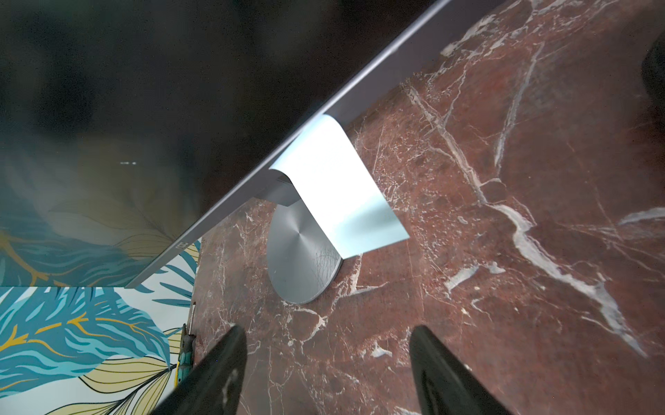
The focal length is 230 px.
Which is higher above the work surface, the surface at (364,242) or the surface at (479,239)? The surface at (364,242)
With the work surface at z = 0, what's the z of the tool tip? 16.7 centimetres
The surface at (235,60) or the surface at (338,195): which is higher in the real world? The surface at (235,60)
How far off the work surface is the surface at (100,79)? 25.8 centimetres
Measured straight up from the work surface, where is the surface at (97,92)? 25.8 centimetres
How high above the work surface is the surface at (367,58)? 18.5 centimetres
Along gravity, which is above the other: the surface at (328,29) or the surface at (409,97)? The surface at (328,29)
